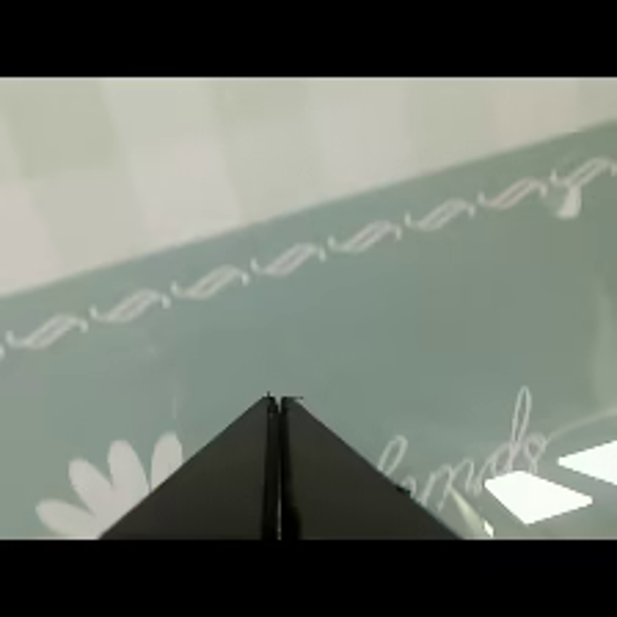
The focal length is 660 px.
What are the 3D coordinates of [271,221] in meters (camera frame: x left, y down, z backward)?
(0.007, -0.042, -0.282)

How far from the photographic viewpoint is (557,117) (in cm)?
29.3

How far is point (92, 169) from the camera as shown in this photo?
0.870 feet

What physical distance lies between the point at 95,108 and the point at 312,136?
0.088 meters

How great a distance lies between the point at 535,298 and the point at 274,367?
0.414 feet

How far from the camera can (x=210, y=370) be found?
0.289 metres

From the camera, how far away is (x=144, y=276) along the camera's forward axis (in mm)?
277

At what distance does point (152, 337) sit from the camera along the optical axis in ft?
0.926

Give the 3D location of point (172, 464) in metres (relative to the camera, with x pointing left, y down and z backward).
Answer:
(0.051, 0.064, -0.293)

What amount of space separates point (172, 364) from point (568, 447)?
0.196 meters

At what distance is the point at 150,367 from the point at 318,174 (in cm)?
10.9

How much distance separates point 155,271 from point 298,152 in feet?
0.256

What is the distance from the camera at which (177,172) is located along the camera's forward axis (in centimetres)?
27.1

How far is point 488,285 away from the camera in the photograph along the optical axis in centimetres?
30.3

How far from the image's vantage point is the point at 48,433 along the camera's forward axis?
28.1cm

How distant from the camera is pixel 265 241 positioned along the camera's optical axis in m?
0.283

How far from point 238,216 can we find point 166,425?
0.315ft

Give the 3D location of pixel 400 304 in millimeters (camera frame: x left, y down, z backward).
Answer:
(-51, -7, -298)
